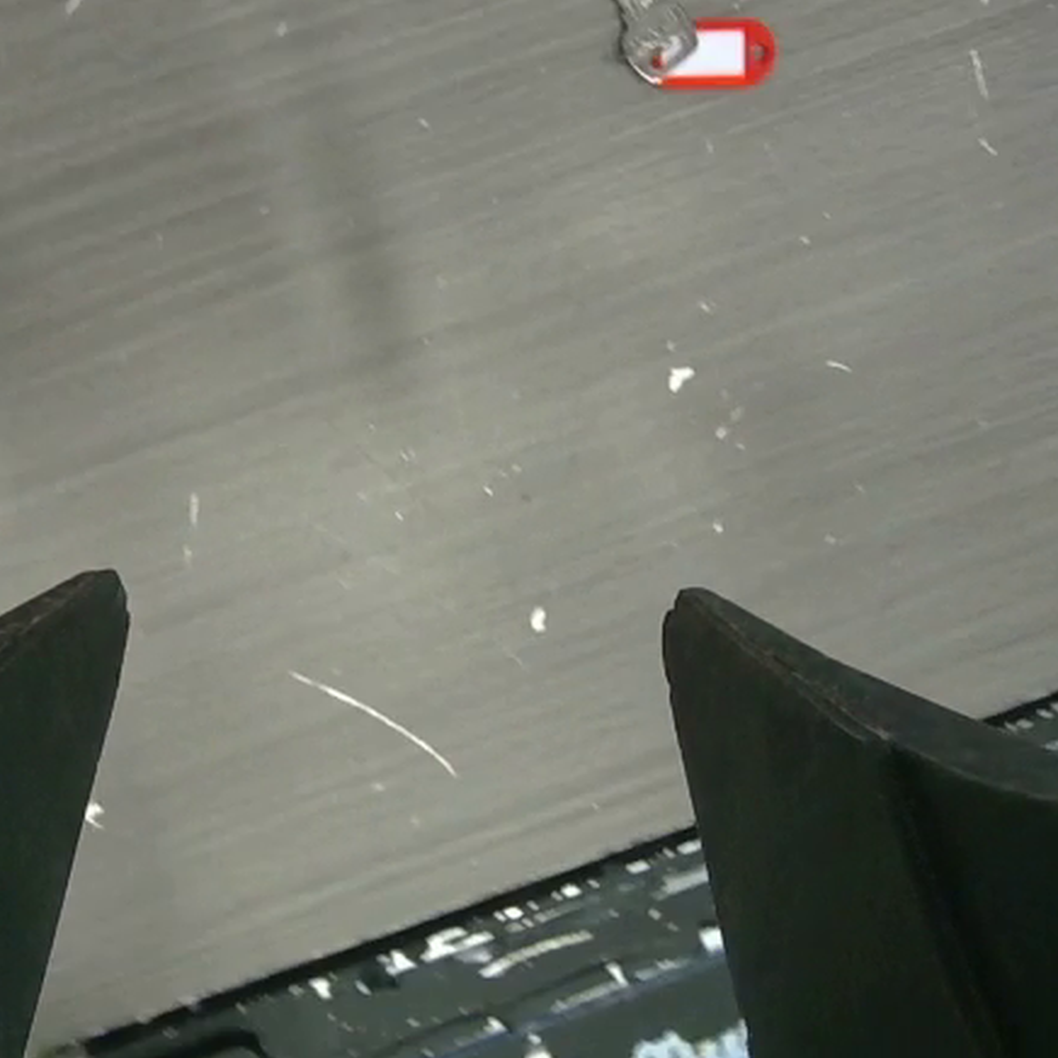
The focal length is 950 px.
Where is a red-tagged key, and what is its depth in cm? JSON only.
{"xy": [736, 47], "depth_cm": 32.4}
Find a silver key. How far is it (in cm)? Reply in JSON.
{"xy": [656, 27], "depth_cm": 32.0}
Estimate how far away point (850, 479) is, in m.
0.376
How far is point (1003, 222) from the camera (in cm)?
35.7
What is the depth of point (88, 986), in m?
0.383
